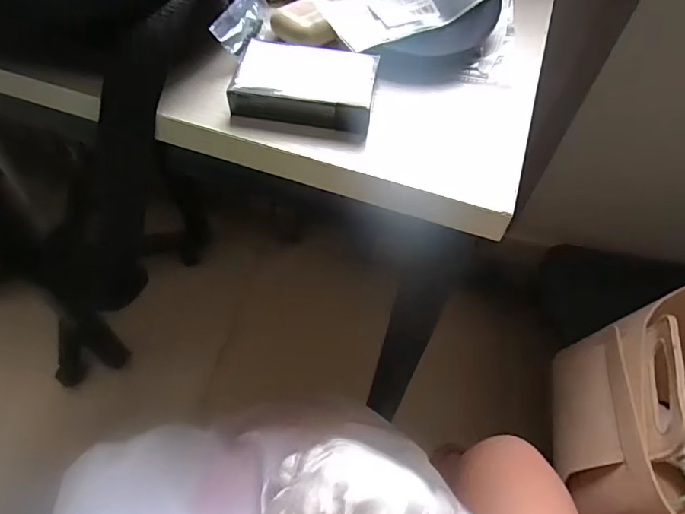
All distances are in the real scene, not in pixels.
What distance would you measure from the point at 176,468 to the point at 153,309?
71.9 cm

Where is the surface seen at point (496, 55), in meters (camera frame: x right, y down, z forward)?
(0.111, -0.146, 0.338)

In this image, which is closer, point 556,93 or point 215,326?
point 556,93

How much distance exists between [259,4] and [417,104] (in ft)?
0.465

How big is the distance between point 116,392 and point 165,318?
0.582 ft

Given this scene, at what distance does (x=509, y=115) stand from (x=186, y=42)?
8.63 inches

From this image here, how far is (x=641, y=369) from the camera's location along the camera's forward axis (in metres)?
0.512

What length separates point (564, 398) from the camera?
25.28 inches

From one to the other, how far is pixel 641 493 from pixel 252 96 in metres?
0.515

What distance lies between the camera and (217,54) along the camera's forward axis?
1.040 feet

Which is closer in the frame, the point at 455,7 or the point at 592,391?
the point at 455,7

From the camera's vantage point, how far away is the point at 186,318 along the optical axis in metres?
1.052

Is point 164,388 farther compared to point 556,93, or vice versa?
point 164,388

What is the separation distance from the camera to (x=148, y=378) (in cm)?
100.4

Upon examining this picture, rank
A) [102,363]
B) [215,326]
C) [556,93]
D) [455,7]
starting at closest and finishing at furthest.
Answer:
[455,7] → [556,93] → [102,363] → [215,326]

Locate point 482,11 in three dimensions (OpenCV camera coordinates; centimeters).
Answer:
(10.5, -18.4, 34.8)

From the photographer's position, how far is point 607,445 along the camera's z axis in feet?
1.690

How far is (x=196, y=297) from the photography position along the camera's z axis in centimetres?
106.7

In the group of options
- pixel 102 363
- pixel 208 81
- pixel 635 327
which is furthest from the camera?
pixel 102 363

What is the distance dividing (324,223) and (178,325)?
1.312 feet

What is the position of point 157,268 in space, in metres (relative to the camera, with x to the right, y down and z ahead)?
(-0.413, 0.026, 1.041)

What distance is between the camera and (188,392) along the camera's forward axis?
103.7cm

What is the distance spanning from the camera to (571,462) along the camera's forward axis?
56.8 cm
